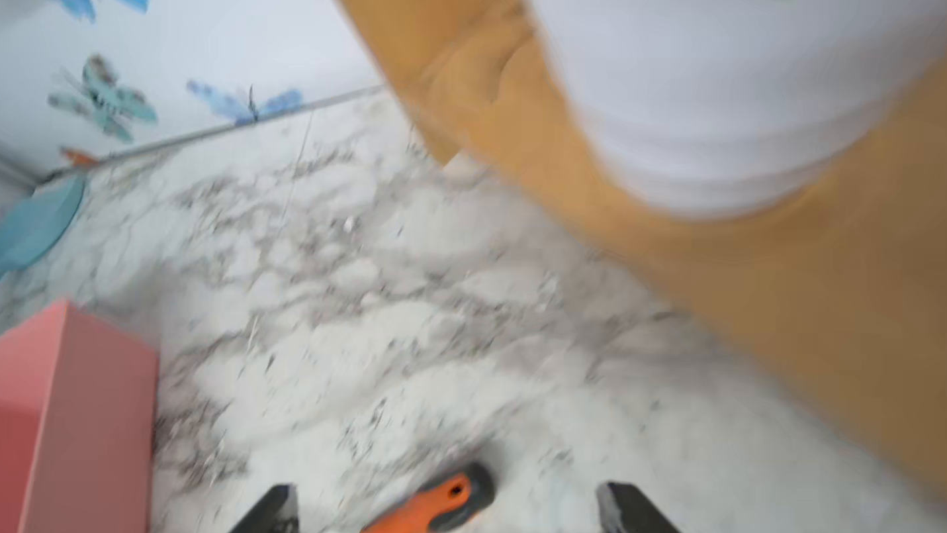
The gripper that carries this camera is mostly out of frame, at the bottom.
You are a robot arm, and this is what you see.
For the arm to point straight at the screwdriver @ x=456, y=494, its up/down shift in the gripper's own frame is 4 inches down.
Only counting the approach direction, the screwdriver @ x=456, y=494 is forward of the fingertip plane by 4 inches.
